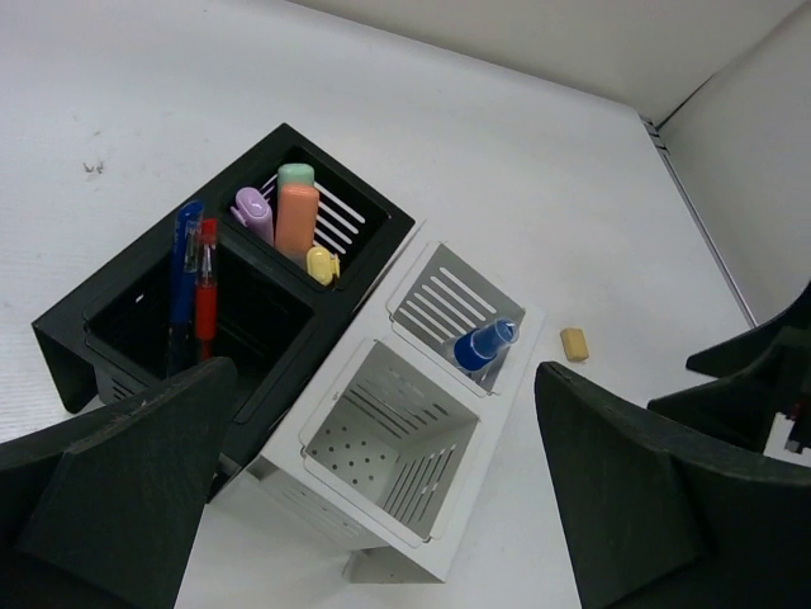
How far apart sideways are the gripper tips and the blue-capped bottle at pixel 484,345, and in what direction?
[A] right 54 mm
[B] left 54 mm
A
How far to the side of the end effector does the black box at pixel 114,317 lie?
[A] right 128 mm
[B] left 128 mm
B
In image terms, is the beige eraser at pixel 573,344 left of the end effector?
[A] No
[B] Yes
A
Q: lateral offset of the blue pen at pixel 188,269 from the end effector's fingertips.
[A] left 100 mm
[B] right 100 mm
A
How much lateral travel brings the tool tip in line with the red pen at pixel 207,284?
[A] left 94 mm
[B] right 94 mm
A
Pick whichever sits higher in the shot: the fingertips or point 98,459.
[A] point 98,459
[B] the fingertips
B
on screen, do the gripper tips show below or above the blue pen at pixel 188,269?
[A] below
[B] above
A
